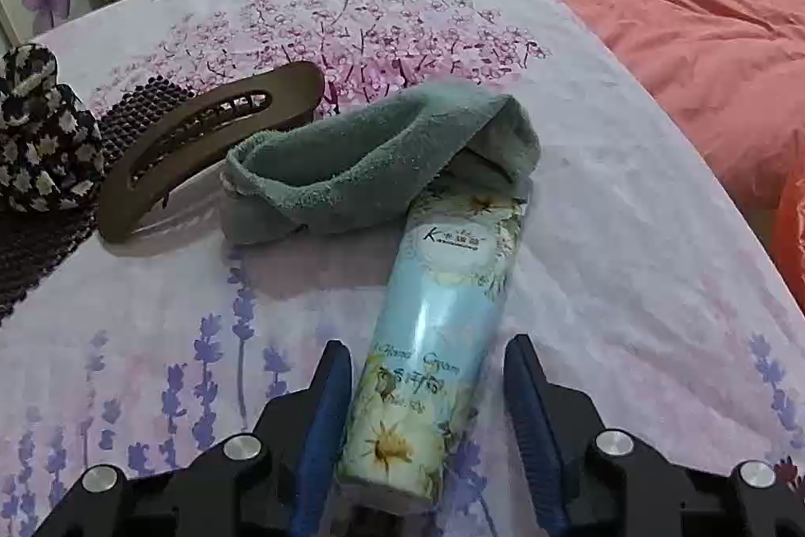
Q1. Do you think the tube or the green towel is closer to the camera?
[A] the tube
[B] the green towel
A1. [A] the tube

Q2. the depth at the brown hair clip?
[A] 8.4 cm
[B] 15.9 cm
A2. [B] 15.9 cm

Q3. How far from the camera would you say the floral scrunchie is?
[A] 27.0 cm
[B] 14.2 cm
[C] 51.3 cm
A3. [B] 14.2 cm

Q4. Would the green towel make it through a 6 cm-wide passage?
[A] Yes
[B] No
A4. [A] Yes

